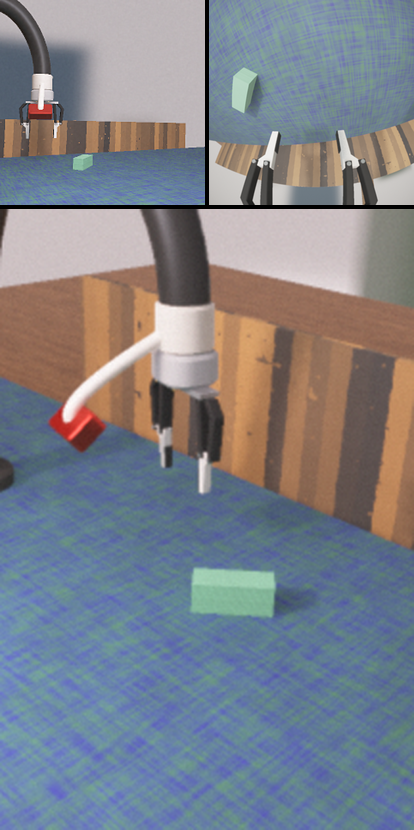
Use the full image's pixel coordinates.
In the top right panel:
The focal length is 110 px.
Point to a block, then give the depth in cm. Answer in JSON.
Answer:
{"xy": [243, 89], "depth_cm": 14.7}

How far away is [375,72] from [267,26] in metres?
0.187

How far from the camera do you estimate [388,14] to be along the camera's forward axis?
0.282 ft

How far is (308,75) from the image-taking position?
0.548 feet

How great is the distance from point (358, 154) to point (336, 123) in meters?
0.369

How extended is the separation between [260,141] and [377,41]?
1.443 feet

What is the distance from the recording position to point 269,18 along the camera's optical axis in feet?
0.344

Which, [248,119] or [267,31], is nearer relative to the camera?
[267,31]

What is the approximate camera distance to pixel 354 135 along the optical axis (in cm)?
28.7

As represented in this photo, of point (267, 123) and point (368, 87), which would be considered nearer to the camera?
point (368, 87)

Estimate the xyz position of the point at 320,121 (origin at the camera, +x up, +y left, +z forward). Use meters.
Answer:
(-0.044, -0.022, 0.243)

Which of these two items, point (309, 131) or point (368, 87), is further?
point (309, 131)

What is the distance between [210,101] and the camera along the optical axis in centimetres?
21.5

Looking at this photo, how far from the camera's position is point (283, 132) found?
283 mm

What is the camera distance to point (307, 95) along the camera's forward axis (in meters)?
0.195

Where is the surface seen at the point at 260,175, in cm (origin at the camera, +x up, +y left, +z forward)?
(-47.2, 33.0, 50.4)

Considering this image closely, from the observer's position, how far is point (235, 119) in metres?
0.261

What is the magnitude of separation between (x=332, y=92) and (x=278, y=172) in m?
0.589
